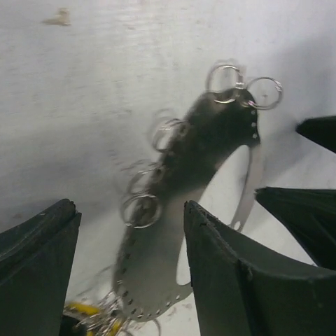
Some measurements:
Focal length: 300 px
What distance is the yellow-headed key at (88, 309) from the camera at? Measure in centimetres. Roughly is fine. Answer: 17 cm
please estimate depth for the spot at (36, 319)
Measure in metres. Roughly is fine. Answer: 0.09 m
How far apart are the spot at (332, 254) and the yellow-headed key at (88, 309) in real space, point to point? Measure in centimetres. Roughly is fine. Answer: 16 cm
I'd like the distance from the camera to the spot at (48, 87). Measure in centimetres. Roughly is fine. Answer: 13 cm
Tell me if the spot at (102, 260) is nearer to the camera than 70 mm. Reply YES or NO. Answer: NO
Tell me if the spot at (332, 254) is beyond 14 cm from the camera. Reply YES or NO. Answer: YES
